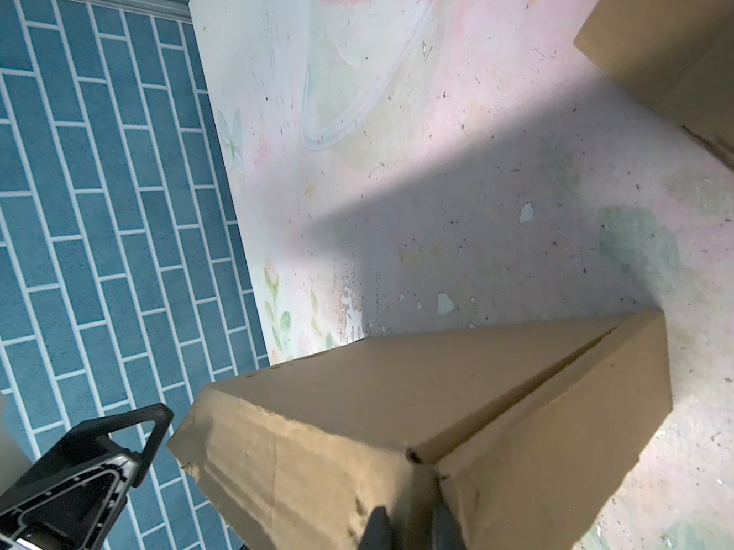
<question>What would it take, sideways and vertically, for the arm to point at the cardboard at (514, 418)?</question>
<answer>Right 3.2 centimetres; up 1.3 centimetres.</answer>
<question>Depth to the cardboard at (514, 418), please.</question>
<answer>10.9 centimetres.</answer>
